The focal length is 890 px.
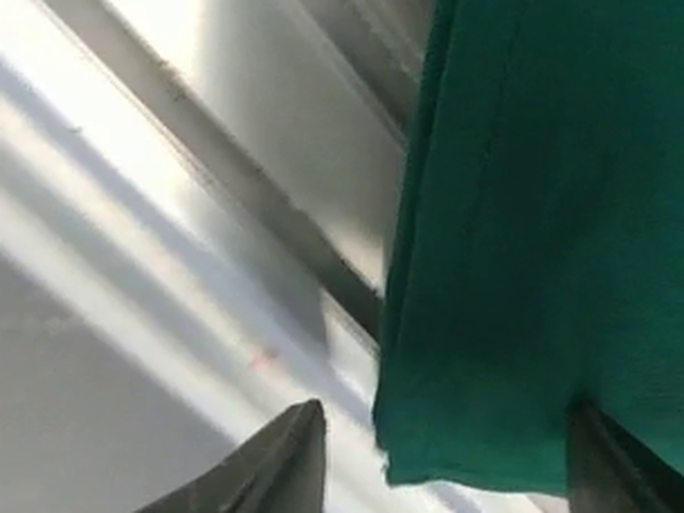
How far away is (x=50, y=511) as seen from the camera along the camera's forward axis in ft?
0.689

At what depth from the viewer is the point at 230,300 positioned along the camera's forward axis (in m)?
0.151

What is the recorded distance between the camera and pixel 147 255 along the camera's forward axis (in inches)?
5.82

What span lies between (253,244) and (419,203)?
0.107ft

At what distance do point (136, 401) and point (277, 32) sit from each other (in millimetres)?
87

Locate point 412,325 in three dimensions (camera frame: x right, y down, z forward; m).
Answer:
(0.011, 0.010, 0.132)

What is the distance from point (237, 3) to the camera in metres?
0.115

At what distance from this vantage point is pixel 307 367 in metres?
0.158

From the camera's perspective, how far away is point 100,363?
16.9cm

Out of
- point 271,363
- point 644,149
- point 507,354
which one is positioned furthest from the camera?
point 271,363

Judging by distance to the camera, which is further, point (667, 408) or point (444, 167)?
point (667, 408)

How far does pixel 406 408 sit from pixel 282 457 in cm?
3.0

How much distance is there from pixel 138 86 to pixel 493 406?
0.072 m

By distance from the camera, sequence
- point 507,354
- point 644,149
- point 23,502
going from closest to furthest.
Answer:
point 644,149 → point 507,354 → point 23,502

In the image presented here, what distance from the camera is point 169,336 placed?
0.160 meters

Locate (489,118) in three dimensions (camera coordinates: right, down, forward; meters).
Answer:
(0.019, -0.018, 0.114)

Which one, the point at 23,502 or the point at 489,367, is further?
the point at 23,502

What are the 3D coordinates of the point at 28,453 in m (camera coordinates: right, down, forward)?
(-0.067, 0.042, 0.195)

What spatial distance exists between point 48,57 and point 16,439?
97mm

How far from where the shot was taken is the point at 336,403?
0.535 feet

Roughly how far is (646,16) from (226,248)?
0.073 meters

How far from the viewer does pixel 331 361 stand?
0.156m

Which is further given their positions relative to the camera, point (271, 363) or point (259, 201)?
point (271, 363)
